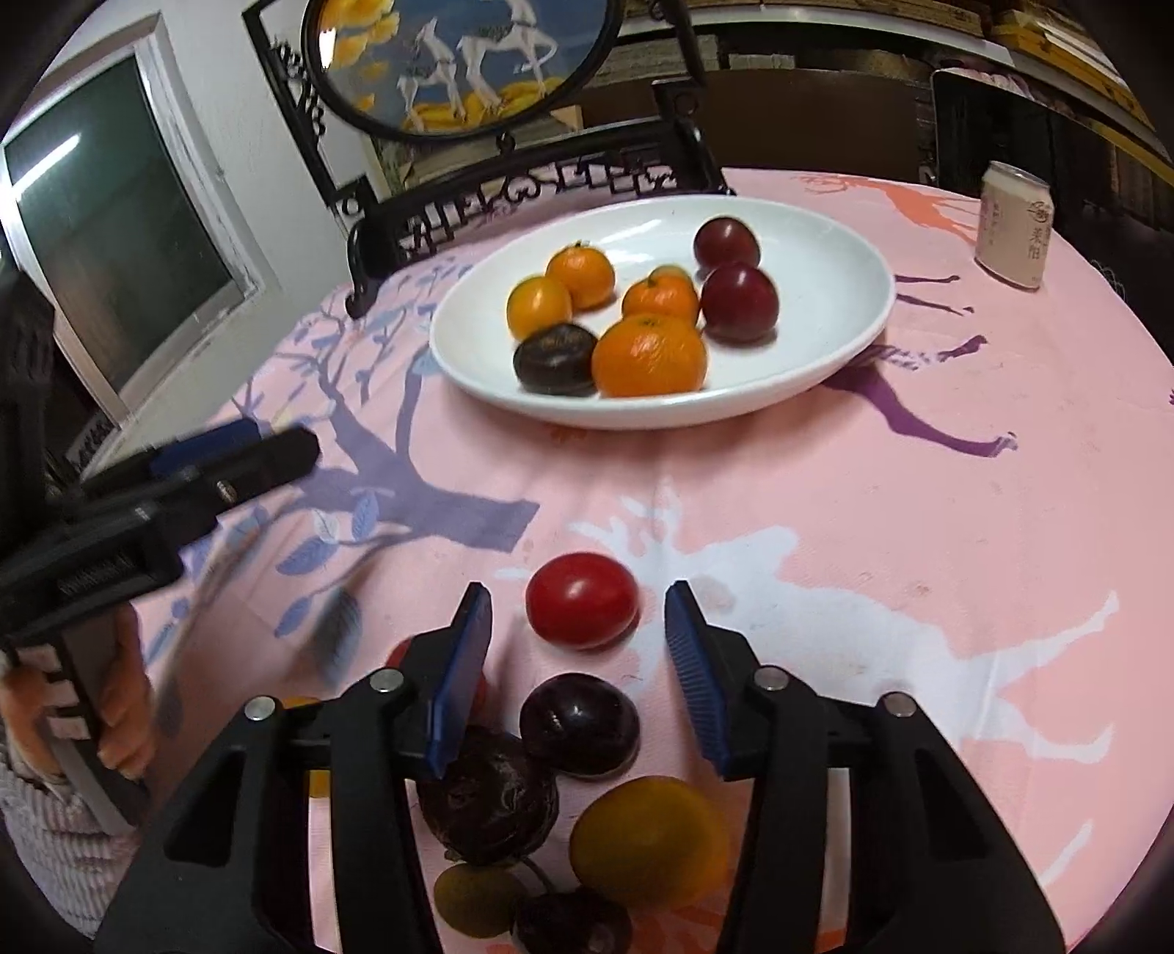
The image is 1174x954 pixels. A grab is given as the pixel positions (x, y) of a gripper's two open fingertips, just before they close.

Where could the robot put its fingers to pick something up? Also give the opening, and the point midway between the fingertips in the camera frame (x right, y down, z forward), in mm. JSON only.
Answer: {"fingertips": [[490, 663], [683, 553]], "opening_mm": 70, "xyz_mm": [2, 41, 136]}

